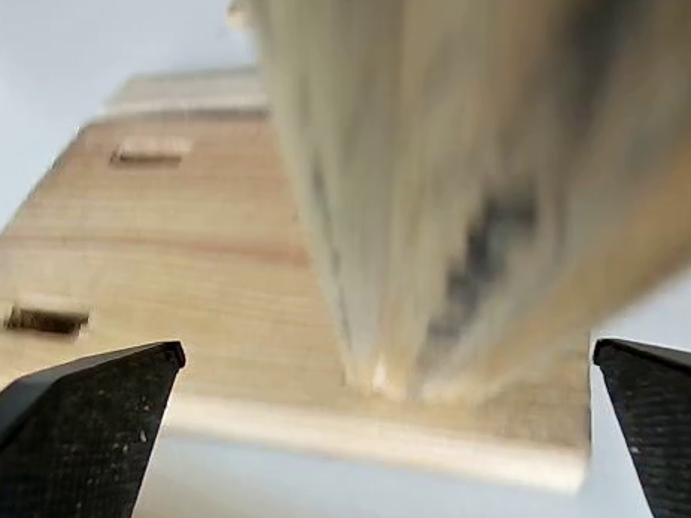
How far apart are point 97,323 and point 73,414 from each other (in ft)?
0.388

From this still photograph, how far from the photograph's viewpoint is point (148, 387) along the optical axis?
88mm

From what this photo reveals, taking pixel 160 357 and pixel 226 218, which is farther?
pixel 226 218

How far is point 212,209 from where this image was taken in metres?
0.200

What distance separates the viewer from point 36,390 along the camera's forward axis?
0.209ft

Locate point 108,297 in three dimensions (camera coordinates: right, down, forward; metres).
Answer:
(-0.091, 0.016, 0.179)

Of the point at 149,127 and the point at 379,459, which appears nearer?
the point at 379,459

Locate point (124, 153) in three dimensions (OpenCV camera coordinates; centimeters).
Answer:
(-10.7, -5.0, 23.8)

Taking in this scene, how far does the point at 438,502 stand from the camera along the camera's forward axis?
0.415ft

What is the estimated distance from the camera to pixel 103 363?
0.250 feet

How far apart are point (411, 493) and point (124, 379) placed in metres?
0.092

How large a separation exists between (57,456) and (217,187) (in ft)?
0.522

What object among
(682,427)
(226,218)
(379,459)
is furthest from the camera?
(226,218)

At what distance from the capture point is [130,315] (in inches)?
6.76

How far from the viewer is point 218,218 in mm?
196

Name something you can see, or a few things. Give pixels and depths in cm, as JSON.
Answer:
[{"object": "seat board", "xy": [181, 263], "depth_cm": 18.4}]

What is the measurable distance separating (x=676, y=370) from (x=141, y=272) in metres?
0.177

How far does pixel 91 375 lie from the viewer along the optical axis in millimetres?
71
